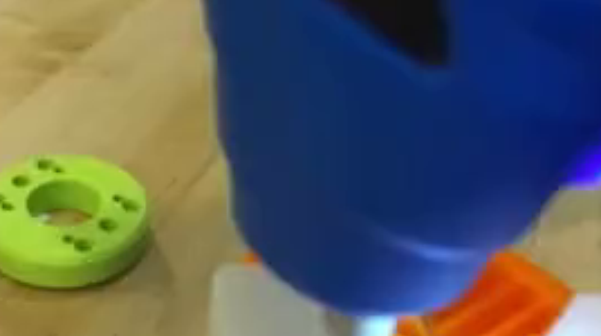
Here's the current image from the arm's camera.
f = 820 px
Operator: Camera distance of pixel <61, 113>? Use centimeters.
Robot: approx. 50.2 centimeters
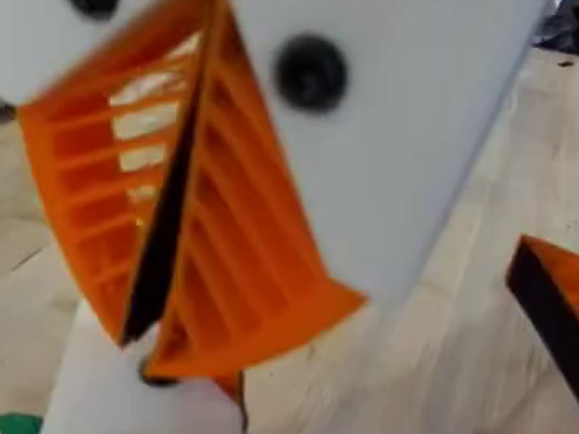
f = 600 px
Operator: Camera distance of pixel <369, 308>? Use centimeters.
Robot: approx. 41.4 centimeters
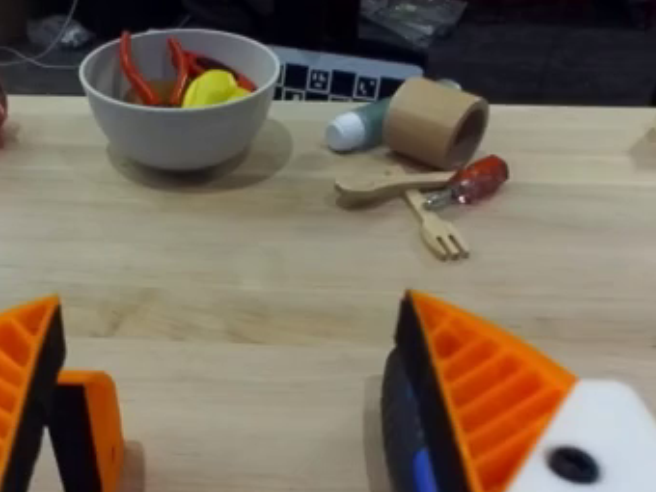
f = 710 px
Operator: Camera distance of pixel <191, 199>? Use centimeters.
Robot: approx. 51.2 centimeters
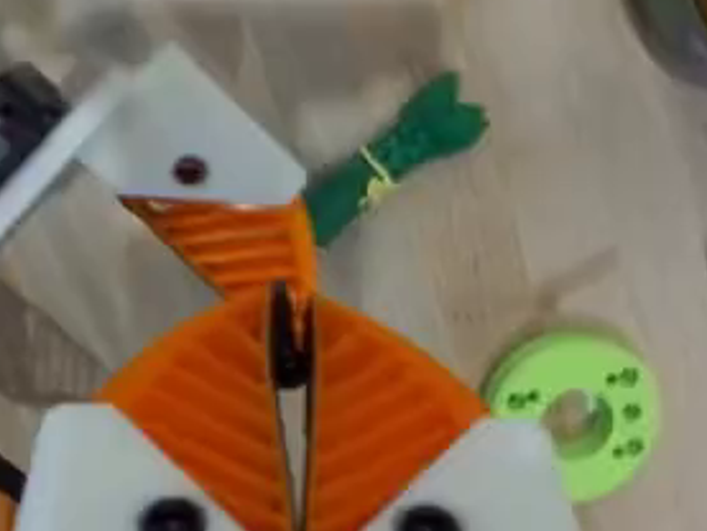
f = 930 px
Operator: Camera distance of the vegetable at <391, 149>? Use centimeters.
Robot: approx. 42.5 centimeters
